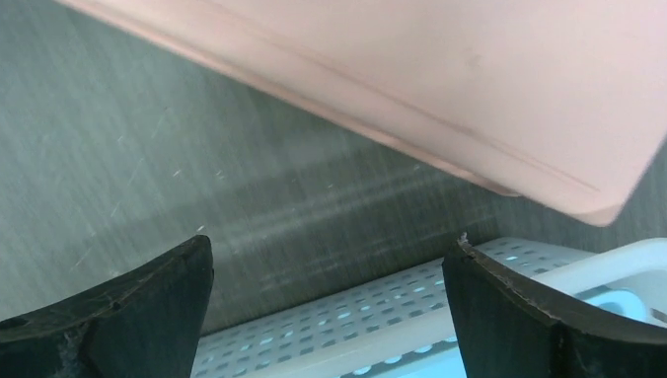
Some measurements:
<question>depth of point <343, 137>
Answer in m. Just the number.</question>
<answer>0.24</answer>
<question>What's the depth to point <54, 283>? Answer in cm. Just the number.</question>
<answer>24</answer>
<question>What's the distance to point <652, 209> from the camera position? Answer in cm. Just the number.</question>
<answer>29</answer>
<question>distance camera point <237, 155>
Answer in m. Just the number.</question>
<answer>0.24</answer>
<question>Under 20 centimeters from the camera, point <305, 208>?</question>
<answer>no</answer>
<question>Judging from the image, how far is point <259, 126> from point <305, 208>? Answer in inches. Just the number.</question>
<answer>2</answer>
